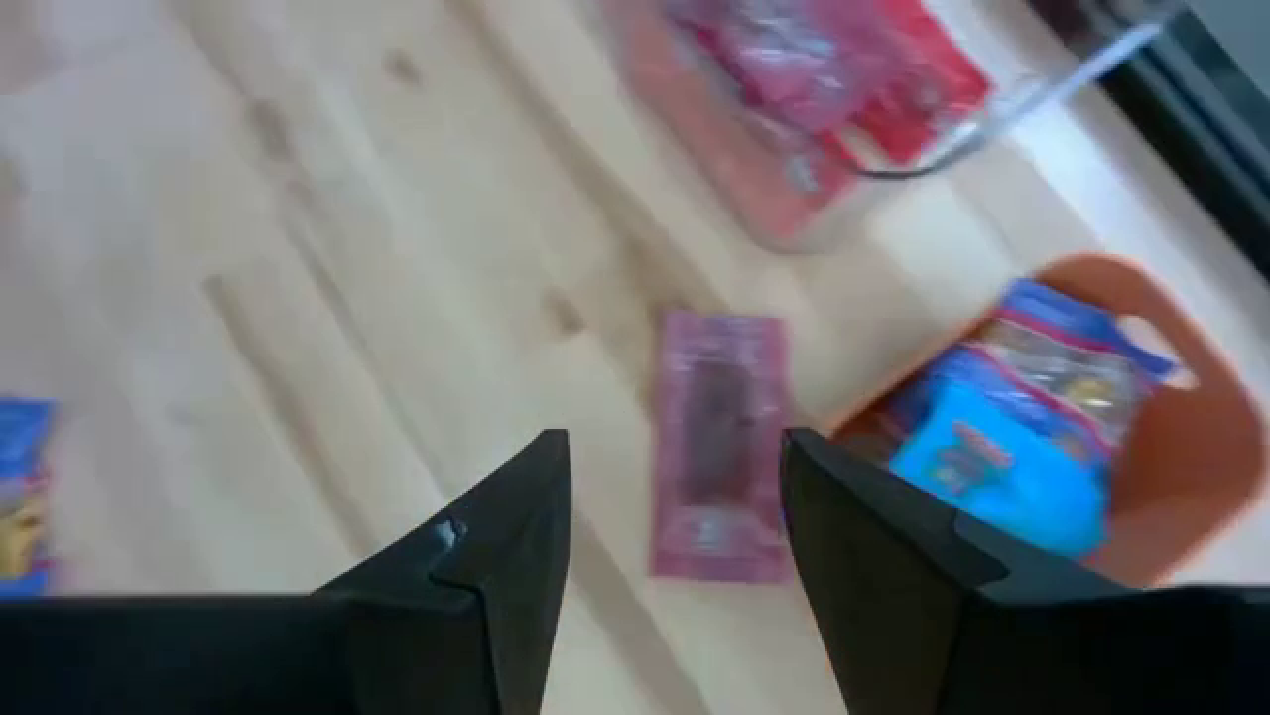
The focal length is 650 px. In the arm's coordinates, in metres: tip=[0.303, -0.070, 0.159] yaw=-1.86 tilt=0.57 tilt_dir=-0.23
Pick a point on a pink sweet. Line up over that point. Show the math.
Pink sweet: pixel (719, 467)
Going straight down, the gripper lands at: (671, 480)
Error right in the picture ≈ 0.020 m
Error up in the picture ≈ 0.005 m
Picture right, in the arm's axes = (cos(yaw), sin(yaw)) = (cos(-1.86), sin(-1.86)) = (-0.285, -0.958)
Picture up, in the arm's axes = (-sin(yaw), cos(yaw)) = (0.958, -0.285)
Move = error right · picture right + error up · picture up = 0.020 · (-0.285, -0.958) + 0.005 · (0.958, -0.285) = (-0.001, -0.021) m
Target = tip + move = (0.303, -0.070) + (-0.001, -0.021) = (0.302, -0.091) m
Length of the move = √((-0.001)² + (-0.021)²) = 0.021 m
Lined up already (within 0.02 m)? 0.021 ≥ 0.02, so no
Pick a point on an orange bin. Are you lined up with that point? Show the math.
Orange bin: pixel (1120, 479)
Going straight down, the gripper lands at: (671, 480)
Error right in the picture ≈ 0.183 m
Error up in the picture ≈ 0.000 m
Picture right, in the arm's axes = (cos(yaw), sin(yaw)) = (cos(-1.86), sin(-1.86)) = (-0.285, -0.958)
Picture up, in the arm's axes = (-sin(yaw), cos(yaw)) = (0.958, -0.285)
Move = error right · picture right + error up · picture up = 0.183 · (-0.285, -0.958) + 0.000 · (0.958, -0.285) = (-0.052, -0.175) m
Target = tip + move = (0.303, -0.070) + (-0.052, -0.175) = (0.251, -0.245) m
Length of the move = √((-0.052)² + (-0.175)²) = 0.183 m
Lined up (within 0.02 m)? 0.183 ≥ 0.02, so no
